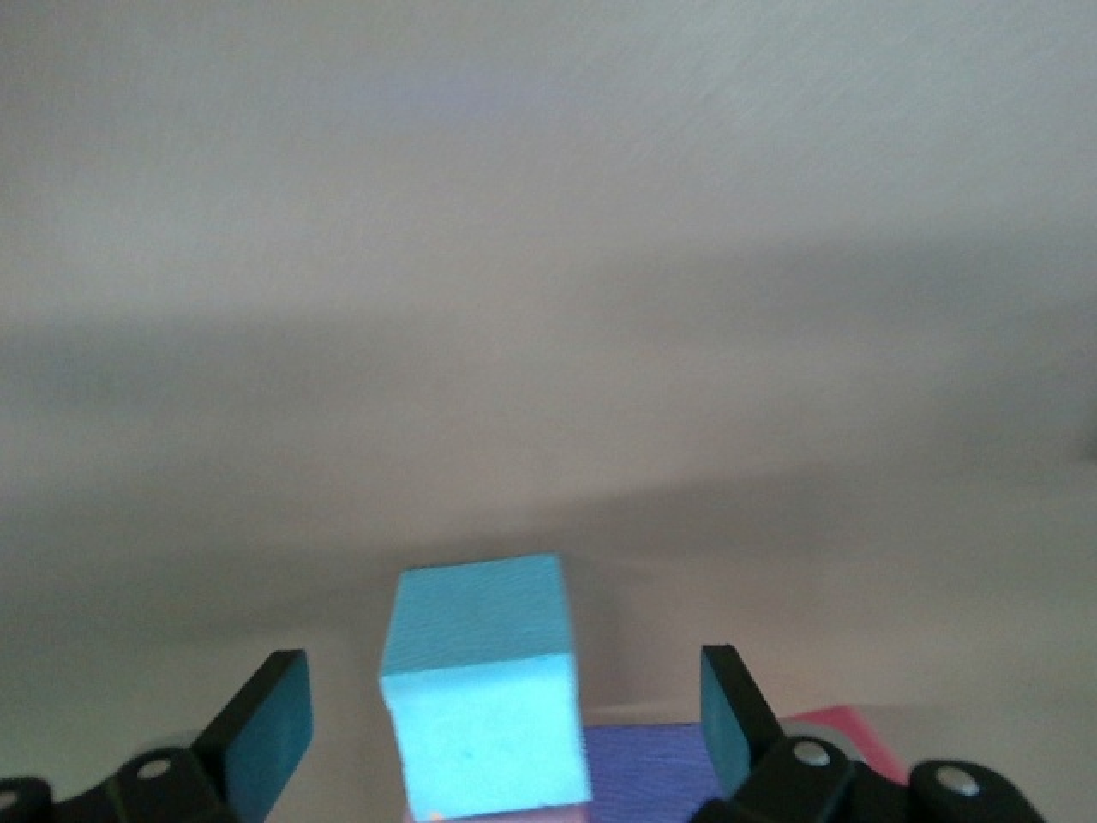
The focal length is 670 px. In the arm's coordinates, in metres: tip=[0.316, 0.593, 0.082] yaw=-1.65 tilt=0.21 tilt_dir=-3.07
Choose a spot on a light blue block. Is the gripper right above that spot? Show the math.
Light blue block: pixel (477, 669)
Where the gripper would land: (513, 502)
Error right in the picture ≈ -0.011 m
Error up in the picture ≈ -0.027 m
Picture right, in the arm's axes = (cos(yaw), sin(yaw)) = (cos(-1.65), sin(-1.65)) = (-0.079, -0.997)
Picture up, in the arm's axes = (-sin(yaw), cos(yaw)) = (0.997, -0.079)
Move = error right × picture right + error up × picture up = -0.011 × (-0.079, -0.997) + (-0.027) × (0.997, -0.079) = (-0.026, 0.013) m
Target = tip + move = (0.316, 0.593) + (-0.026, 0.013) = (0.290, 0.606) m
Length of the move = √((-0.026)² + 0.013²) = 0.029 m
Lined up (within 0.02 m)? 0.029 ≥ 0.02, so no
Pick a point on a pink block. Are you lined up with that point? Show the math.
Pink block: pixel (844, 719)
Where the gripper would land: (513, 502)
Error right in the picture ≈ 0.138 m
Error up in the picture ≈ -0.104 m
Picture right, in the arm's axes = (cos(yaw), sin(yaw)) = (cos(-1.65), sin(-1.65)) = (-0.079, -0.997)
Picture up, in the arm's axes = (-sin(yaw), cos(yaw)) = (0.997, -0.079)
Move = error right × picture right + error up × picture up = 0.138 × (-0.079, -0.997) + (-0.104) × (0.997, -0.079) = (-0.115, -0.129) m
Target = tip + move = (0.316, 0.593) + (-0.115, -0.129) = (0.201, 0.464) m
Length of the move = √((-0.115)² + (-0.129)²) = 0.173 m
Lined up (within 0.02 m)? 0.173 ≥ 0.02, so no
